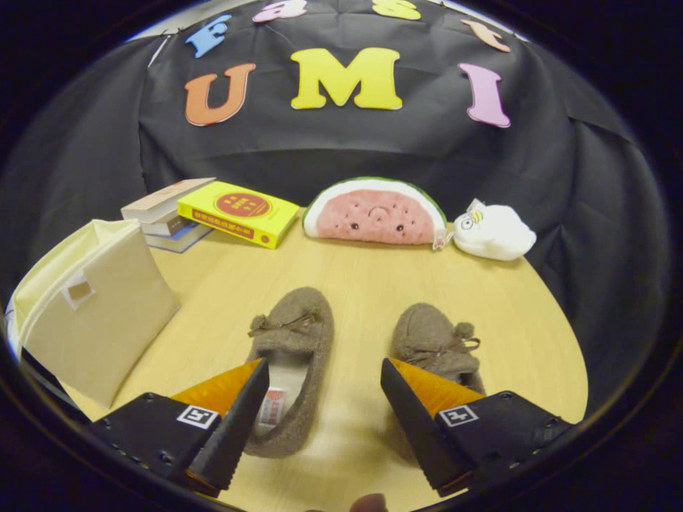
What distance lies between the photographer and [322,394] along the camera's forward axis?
0.629 ft

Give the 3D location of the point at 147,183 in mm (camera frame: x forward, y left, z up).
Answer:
(715, 895, 399)

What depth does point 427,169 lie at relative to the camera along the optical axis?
65.4 cm

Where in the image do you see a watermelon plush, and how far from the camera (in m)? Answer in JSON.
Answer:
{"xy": [376, 212], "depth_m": 0.444}

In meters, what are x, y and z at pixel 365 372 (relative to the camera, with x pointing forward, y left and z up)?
(0.221, -0.027, -0.146)

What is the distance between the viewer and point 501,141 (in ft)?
1.731

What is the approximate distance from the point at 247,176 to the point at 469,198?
0.794m

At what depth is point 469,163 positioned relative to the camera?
2.013 feet

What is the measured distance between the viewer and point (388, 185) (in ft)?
1.425

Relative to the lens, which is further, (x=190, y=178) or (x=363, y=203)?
(x=190, y=178)

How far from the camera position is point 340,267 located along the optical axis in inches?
16.24

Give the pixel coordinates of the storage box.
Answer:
(98, 306)

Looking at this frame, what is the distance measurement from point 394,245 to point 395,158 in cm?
36.2

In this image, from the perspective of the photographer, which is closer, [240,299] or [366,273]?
[240,299]

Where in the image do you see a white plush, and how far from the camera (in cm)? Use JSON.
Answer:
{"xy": [493, 231], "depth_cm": 39.5}

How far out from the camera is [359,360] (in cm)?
23.5

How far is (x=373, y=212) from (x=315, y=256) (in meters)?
0.150

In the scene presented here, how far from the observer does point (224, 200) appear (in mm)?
482

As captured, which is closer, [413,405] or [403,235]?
[413,405]

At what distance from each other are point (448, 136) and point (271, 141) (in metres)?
0.582
